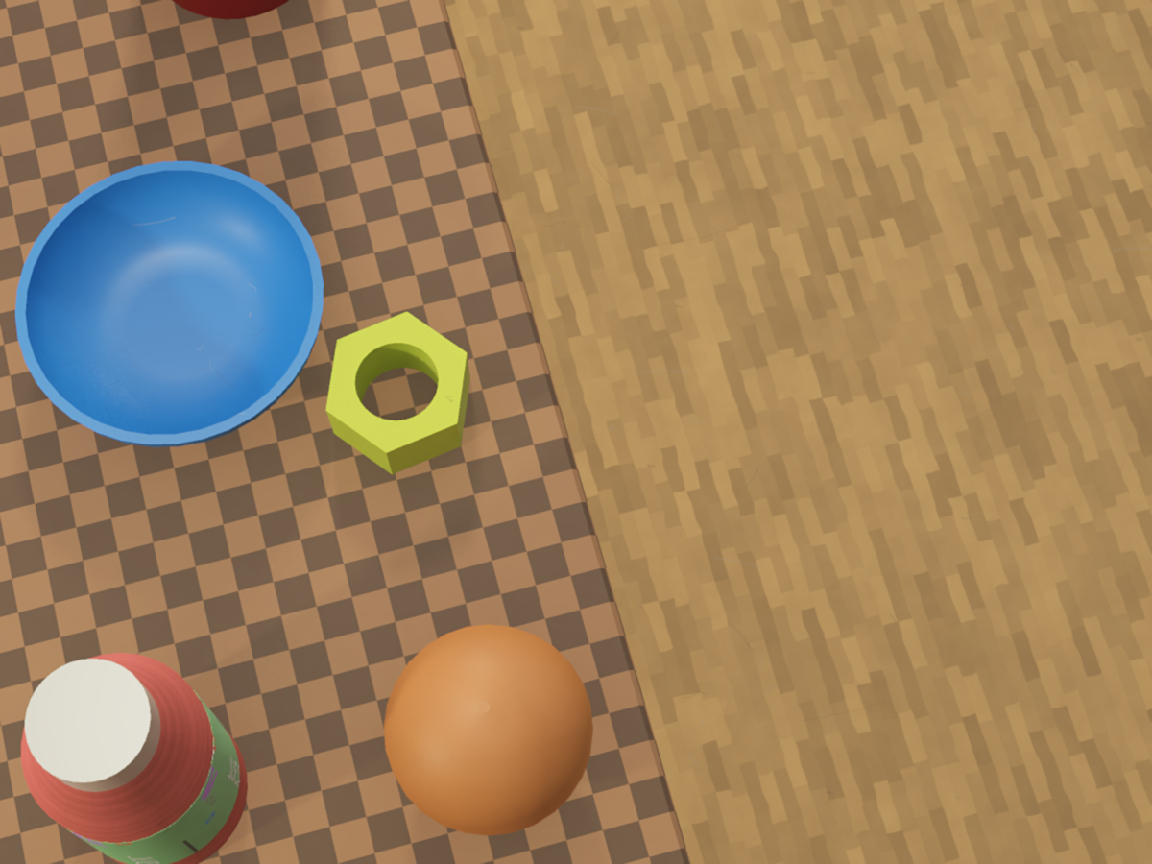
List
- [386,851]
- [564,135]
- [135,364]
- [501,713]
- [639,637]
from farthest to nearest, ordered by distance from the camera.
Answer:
[564,135]
[639,637]
[135,364]
[386,851]
[501,713]

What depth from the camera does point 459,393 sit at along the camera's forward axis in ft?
1.99

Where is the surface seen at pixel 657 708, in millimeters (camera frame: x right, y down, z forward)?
(50, 169, 1271)

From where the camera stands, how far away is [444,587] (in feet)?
2.00

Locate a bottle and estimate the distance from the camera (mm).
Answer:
(132,761), 497 mm

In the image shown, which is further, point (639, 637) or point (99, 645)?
point (639, 637)

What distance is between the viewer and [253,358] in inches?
24.74

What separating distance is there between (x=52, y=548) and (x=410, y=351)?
4.74 inches

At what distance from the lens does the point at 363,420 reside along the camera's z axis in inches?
23.79

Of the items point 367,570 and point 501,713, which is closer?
point 501,713

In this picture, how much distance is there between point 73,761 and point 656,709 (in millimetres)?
799

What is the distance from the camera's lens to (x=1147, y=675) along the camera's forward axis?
4.187 feet

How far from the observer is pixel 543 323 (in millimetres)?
1357

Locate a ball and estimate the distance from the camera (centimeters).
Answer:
[489,730], 53.8 centimeters

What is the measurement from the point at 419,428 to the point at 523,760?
11.2cm

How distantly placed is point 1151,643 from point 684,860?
77.2 cm

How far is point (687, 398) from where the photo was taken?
1339 millimetres

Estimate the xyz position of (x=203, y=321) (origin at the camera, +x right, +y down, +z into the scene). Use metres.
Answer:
(-0.113, -0.034, 0.633)

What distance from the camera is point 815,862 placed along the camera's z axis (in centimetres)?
124.0
